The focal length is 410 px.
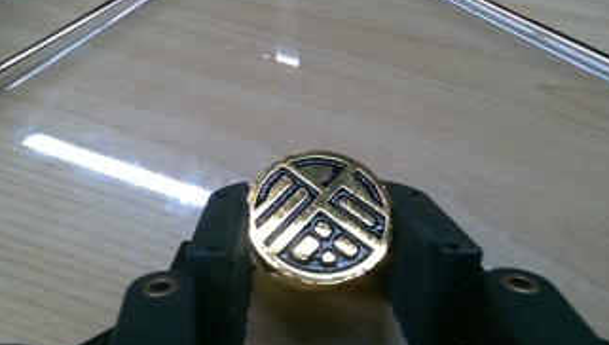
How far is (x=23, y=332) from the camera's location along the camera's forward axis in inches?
3.97

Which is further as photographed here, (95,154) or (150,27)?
(150,27)

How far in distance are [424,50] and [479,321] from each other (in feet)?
0.390

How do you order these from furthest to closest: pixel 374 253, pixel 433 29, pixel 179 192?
pixel 433 29 → pixel 179 192 → pixel 374 253

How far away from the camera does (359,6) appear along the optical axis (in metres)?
0.174

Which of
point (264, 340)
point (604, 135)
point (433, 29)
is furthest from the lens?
point (433, 29)

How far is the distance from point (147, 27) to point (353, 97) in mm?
87

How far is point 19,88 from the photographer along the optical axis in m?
0.143

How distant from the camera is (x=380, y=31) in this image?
0.167m

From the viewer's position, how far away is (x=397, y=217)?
85 millimetres

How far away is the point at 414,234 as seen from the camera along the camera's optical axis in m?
0.077

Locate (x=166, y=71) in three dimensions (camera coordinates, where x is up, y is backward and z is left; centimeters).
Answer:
(3.8, -15.1, 5.1)

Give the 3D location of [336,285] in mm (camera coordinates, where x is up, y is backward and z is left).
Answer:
(-22, -79, -6)

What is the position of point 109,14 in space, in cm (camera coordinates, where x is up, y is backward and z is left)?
(6.5, -16.6, 8.0)

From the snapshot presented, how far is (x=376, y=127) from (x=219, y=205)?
0.073 meters

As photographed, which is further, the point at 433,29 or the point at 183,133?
the point at 433,29

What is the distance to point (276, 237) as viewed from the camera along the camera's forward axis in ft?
0.272

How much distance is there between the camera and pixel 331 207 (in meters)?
0.086

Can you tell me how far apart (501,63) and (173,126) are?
12.3cm

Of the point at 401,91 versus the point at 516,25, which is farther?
the point at 516,25

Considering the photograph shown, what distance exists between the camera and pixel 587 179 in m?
0.136

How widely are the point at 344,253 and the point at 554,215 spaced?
0.269 ft

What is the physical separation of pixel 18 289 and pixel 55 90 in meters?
0.073
